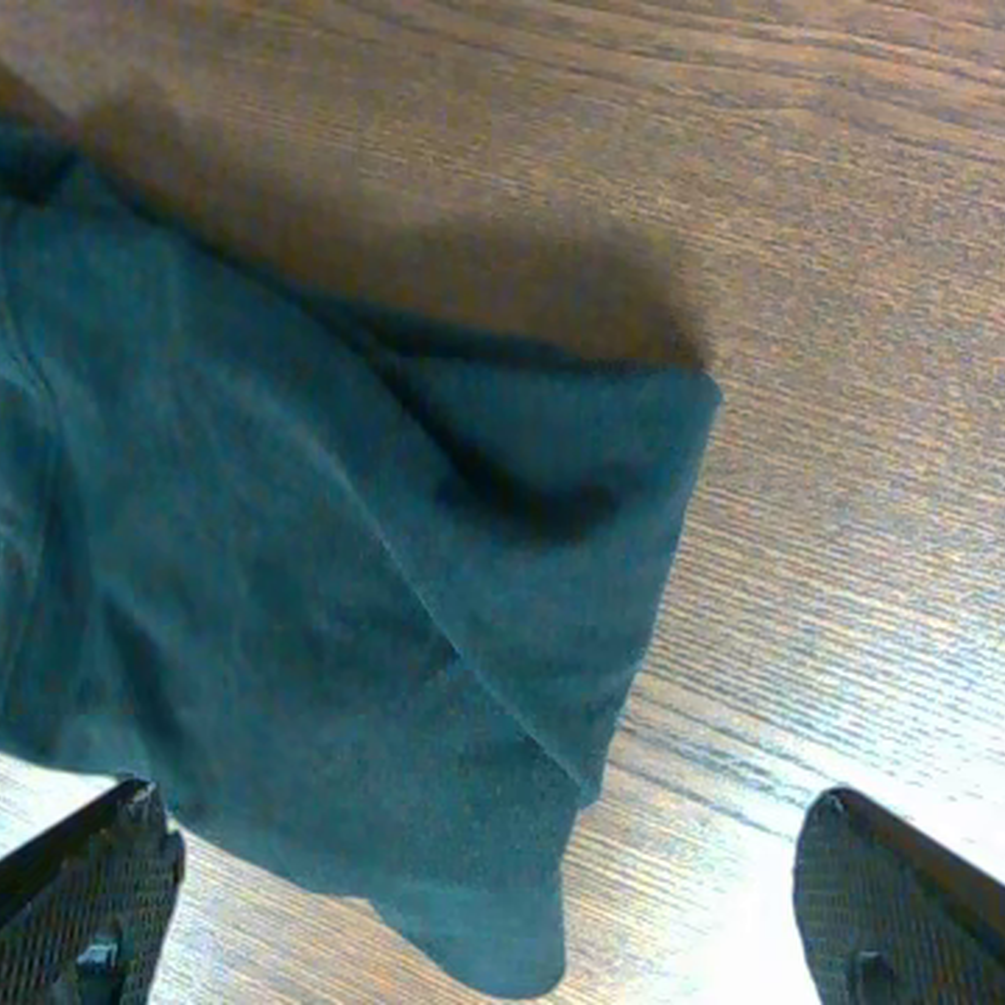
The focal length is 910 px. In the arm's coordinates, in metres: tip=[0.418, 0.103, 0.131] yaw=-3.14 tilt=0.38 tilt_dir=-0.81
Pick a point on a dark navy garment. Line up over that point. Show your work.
Dark navy garment: pixel (258, 520)
Spot straight below the gripper: (626, 572)
Error right in the image ≈ -0.096 m
Error up in the image ≈ 0.007 m
Image right, in the arm's axes = (cos(yaw), sin(yaw)) = (cos(-3.14), sin(-3.14)) = (-1.000, -0.002)
Image up, in the arm's axes = (-sin(yaw), cos(yaw)) = (0.002, -1.000)
Move = error right · image right + error up · image up = -0.096 · (-1.000, -0.002) + 0.007 · (0.002, -1.000) = (0.096, -0.007) m
Target = tip + move = (0.418, 0.103) + (0.096, -0.007) = (0.514, 0.096) m
Distance to move = √(0.096² + (-0.007)²) = 0.096 m
Lined up before the move (within 0.02 m)? 0.096 ≥ 0.02, so no
